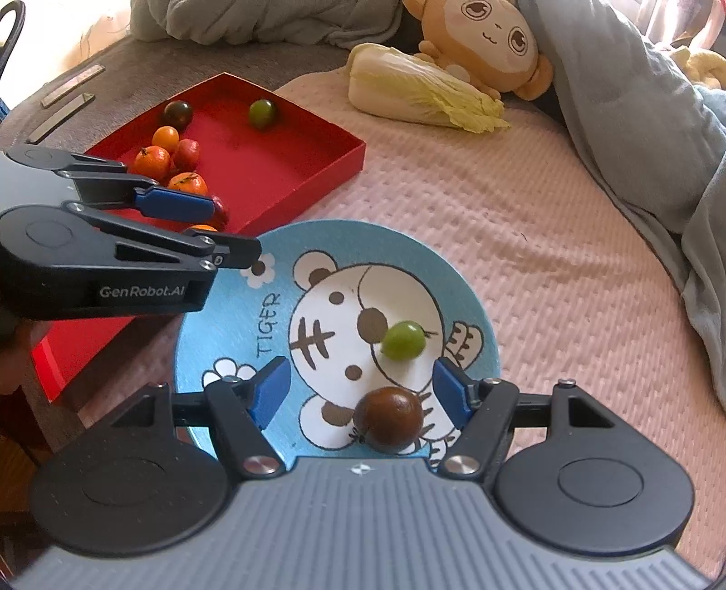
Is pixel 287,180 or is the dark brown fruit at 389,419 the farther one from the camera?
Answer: pixel 287,180
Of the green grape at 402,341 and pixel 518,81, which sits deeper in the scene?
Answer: pixel 518,81
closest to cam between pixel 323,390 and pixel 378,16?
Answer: pixel 323,390
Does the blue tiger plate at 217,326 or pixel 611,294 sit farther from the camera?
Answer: pixel 611,294
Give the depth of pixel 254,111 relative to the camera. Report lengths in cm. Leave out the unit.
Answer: 31.5
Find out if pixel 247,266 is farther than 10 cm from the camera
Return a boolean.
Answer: True
